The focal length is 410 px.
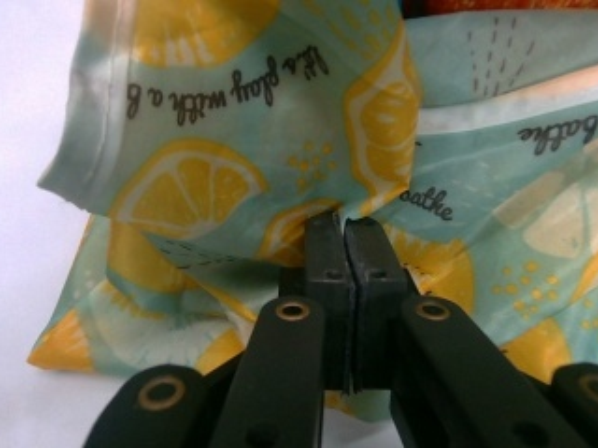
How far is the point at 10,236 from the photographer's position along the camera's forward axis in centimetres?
12.1

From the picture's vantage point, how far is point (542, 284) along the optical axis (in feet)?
0.34

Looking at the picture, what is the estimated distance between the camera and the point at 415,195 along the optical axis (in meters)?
0.10

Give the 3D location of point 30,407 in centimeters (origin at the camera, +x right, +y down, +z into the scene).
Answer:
(-7.0, 4.8, 10.5)

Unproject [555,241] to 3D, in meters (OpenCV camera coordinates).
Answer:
(0.068, 0.005, 0.106)

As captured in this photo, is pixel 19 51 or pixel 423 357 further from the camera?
pixel 19 51

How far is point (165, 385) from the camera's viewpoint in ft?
0.20

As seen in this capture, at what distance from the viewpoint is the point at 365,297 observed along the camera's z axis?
0.08 meters

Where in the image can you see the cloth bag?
(210, 140)

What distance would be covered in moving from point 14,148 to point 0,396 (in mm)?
77

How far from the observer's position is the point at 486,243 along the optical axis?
0.11 m

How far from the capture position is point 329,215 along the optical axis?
103 mm

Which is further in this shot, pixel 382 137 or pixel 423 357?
pixel 382 137

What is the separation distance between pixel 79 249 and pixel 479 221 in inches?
4.03

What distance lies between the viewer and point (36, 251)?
119 mm

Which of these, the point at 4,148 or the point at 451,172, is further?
the point at 4,148

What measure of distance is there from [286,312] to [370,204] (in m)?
0.04
